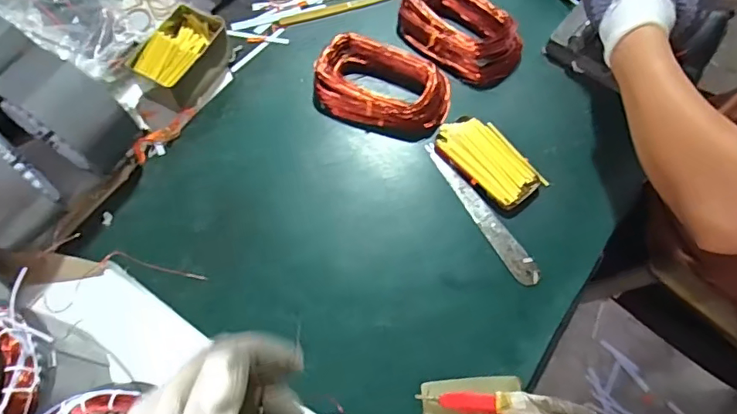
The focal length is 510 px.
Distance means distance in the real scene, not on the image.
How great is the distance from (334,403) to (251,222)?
0.776 ft

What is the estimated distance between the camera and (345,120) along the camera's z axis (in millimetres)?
725

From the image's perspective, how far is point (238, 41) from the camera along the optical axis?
2.610 feet

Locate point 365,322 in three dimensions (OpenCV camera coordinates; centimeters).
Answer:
(-0.3, 13.6, 60.3)

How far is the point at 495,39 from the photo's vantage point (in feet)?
2.568

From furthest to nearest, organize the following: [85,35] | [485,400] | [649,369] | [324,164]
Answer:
[649,369]
[85,35]
[324,164]
[485,400]

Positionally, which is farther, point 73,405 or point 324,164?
point 324,164

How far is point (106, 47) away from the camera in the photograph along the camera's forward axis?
0.752 m

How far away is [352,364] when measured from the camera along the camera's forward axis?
587 millimetres

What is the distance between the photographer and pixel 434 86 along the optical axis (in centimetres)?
72.0

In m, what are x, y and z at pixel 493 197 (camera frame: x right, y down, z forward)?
(0.162, -0.013, 0.665)

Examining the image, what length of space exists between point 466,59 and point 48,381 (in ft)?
2.167

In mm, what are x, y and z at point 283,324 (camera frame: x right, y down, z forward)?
(-99, 135, 594)

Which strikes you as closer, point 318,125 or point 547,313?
point 547,313

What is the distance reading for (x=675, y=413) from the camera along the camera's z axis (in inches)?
51.99

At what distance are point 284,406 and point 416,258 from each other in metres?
0.365

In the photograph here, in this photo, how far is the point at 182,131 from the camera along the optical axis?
715mm

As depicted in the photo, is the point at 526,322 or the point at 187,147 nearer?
the point at 526,322

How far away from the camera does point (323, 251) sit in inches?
24.75

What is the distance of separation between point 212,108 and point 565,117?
0.507 m

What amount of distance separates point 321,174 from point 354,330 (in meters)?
0.209

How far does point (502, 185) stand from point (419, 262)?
15.1 cm

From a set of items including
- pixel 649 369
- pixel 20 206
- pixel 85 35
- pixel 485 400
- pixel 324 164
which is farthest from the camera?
pixel 649 369
